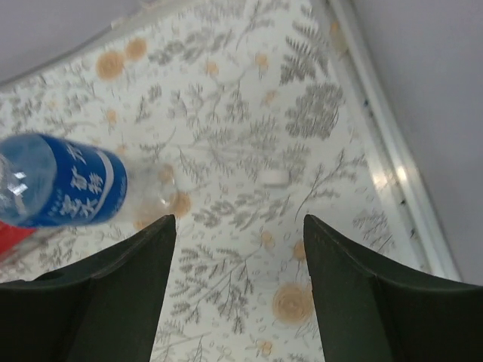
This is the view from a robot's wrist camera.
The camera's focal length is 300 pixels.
How far forward along the gripper's pointing direction does the bottle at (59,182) sit relative to the gripper's fingertips? Roughly 1.3 inches.
The bottle, left of the hand or right of it? Confirmed: left.
